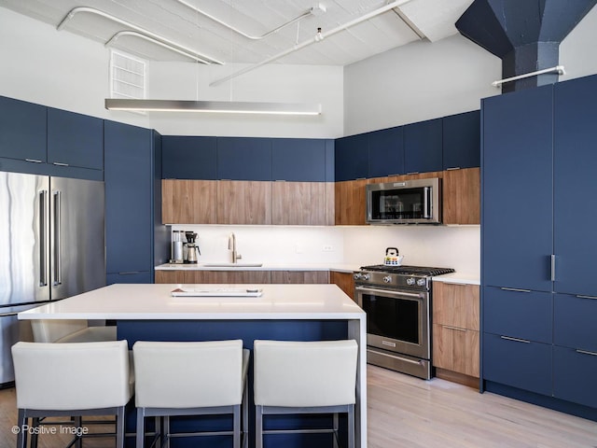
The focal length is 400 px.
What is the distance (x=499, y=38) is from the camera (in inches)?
133

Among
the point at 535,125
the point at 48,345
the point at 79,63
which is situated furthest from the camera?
the point at 79,63

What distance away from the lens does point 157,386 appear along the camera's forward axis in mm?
1804

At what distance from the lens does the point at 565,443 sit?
2.50 meters

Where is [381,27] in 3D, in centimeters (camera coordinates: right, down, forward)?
(86, -203, 412)

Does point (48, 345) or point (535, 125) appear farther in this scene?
point (535, 125)

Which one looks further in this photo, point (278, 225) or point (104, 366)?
point (278, 225)

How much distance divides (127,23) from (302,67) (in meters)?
2.11

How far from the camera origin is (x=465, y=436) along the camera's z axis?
8.50 feet

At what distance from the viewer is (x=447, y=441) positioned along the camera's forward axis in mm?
2535

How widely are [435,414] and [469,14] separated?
130 inches

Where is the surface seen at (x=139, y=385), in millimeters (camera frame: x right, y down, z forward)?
(-725, 738, 1812)

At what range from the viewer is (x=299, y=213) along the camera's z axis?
16.0 ft

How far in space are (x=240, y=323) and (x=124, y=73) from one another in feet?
12.6

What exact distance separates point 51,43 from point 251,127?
2.28 meters

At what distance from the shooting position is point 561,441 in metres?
2.54

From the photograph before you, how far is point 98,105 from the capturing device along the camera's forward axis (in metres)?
4.52

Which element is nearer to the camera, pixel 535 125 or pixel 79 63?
pixel 535 125

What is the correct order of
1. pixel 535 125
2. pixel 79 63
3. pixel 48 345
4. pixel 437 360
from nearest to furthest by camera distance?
pixel 48 345
pixel 535 125
pixel 437 360
pixel 79 63

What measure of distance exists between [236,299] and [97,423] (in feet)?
3.74

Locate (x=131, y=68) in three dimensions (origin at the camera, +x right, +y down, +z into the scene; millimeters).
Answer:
(-2021, -1885, 4824)

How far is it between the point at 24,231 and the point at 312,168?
9.83 ft

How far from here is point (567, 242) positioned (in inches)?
113
